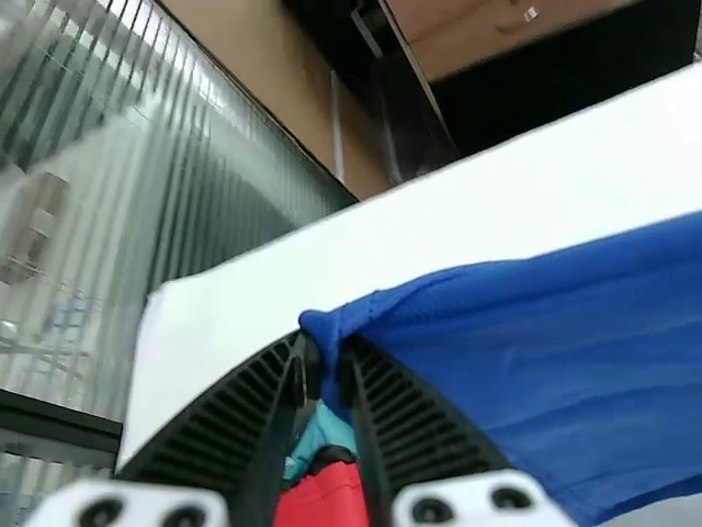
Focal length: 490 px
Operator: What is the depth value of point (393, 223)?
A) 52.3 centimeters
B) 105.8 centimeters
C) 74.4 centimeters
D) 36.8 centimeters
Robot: A)
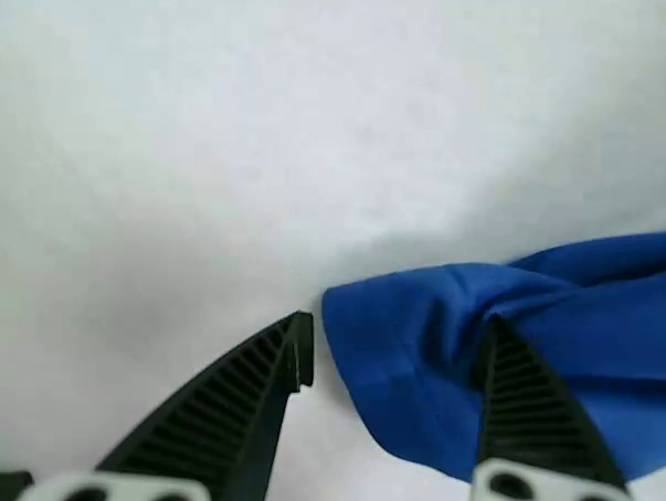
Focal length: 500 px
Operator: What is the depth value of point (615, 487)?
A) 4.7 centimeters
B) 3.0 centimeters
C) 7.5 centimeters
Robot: C)
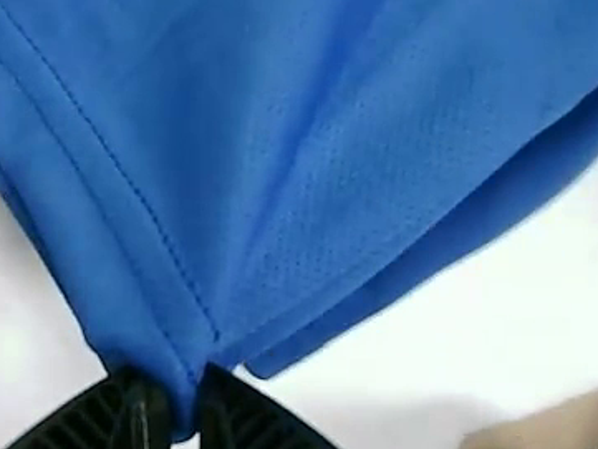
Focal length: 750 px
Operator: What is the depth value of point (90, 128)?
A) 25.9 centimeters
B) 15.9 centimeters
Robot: B)
